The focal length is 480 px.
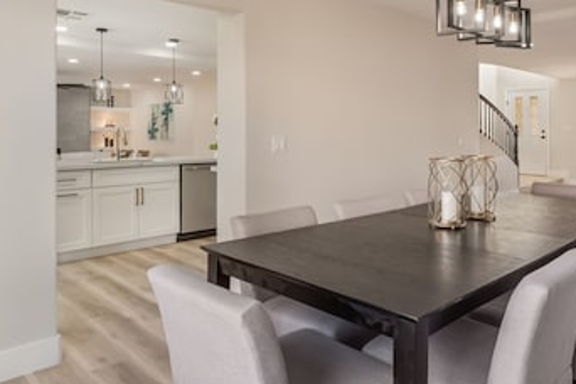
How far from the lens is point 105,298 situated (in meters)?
3.64

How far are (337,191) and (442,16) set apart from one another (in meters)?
2.04

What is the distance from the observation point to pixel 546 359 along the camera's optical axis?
1399mm

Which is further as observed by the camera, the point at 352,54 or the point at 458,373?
the point at 352,54

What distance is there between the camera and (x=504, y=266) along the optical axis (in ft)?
5.25

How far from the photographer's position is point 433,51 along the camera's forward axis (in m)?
4.85

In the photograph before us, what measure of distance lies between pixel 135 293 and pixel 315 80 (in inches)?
82.5

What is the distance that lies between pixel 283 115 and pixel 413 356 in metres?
2.54

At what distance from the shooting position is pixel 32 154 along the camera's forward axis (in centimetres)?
255

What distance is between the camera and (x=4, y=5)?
2365 mm

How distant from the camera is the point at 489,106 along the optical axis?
9168mm

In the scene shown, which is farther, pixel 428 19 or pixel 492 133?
pixel 492 133

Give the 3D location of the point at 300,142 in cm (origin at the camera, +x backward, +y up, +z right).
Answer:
(-370, 40, 11)

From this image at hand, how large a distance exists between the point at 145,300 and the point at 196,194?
6.23ft

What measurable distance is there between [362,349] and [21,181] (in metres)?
1.86

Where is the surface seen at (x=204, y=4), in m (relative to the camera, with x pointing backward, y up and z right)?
(-3.06, 1.24, -0.54)

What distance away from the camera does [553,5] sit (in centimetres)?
414

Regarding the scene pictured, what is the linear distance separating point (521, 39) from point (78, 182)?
3.84 m

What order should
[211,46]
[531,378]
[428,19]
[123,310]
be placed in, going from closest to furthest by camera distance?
[531,378] < [123,310] < [428,19] < [211,46]

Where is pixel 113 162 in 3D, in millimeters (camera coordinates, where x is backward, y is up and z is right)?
(-4785, 319, -1663)

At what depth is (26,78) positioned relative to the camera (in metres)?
2.48

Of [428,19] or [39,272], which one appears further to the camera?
[428,19]

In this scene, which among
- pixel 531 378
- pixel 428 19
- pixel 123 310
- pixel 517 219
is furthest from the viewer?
pixel 428 19
